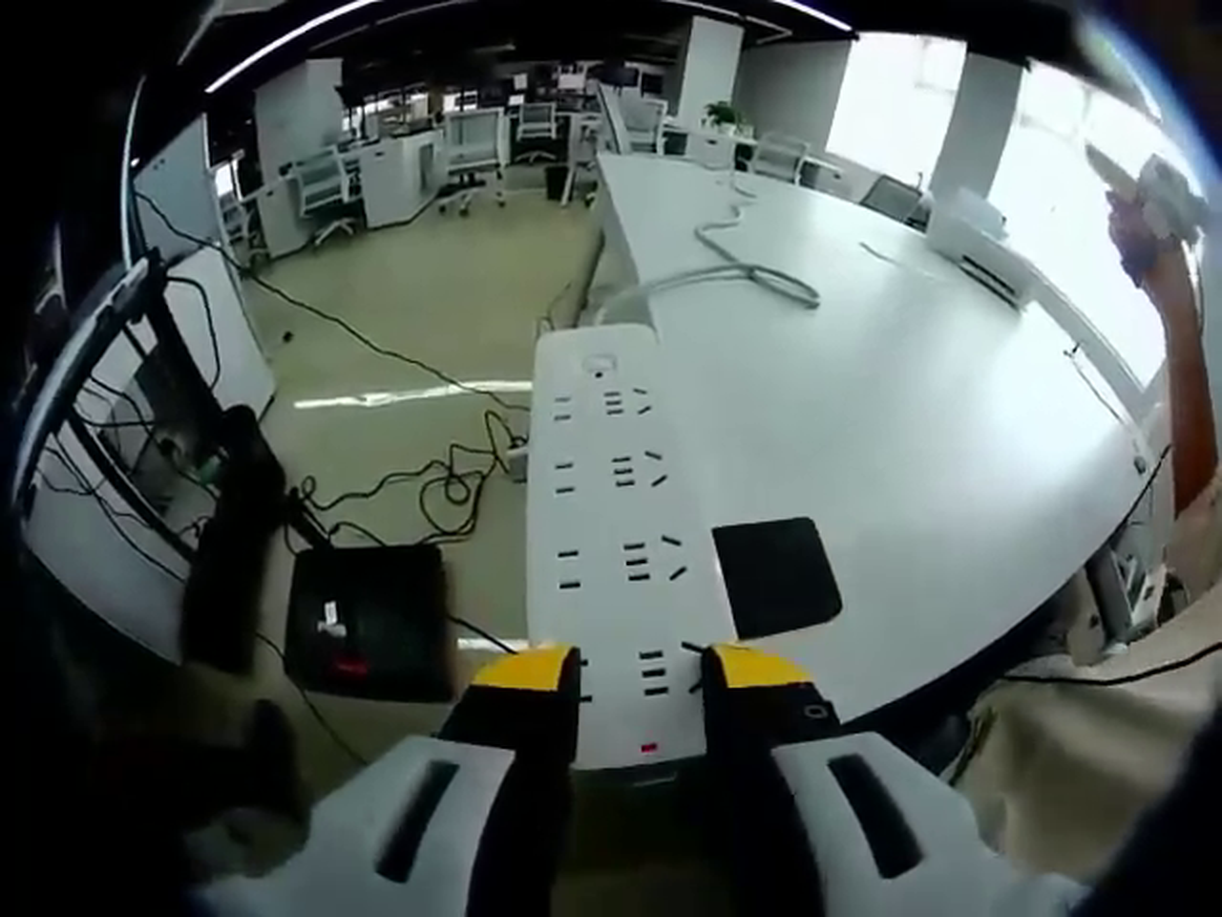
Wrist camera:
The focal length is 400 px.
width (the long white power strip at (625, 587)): 7.0 centimetres
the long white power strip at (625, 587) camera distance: 13.7 centimetres
